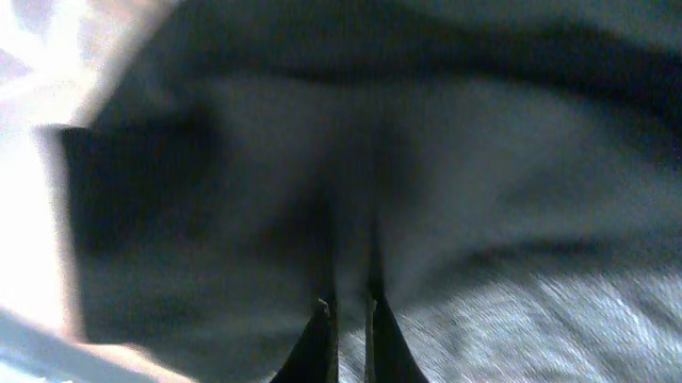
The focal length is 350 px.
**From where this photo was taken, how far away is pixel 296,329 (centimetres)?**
14.5

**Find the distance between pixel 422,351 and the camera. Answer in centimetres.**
14.0

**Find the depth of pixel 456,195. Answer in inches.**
4.8

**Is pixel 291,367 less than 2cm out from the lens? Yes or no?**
no

